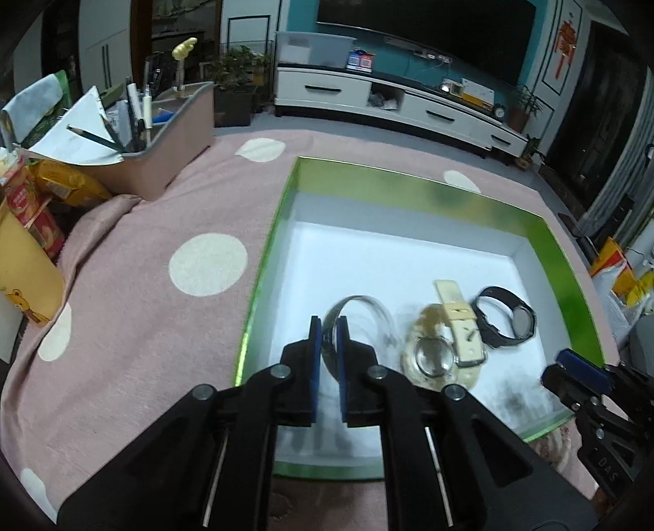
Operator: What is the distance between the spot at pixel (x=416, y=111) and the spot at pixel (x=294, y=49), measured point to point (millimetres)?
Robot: 906 millimetres
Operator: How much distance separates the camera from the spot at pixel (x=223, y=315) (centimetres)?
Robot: 17.3 centimetres
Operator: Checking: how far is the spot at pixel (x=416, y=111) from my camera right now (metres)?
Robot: 1.431 metres
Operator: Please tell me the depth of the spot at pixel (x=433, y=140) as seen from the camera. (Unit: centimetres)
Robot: 162.5 centimetres
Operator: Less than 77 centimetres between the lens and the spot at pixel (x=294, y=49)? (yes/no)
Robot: No
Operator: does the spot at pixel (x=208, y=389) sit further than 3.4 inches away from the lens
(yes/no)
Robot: No
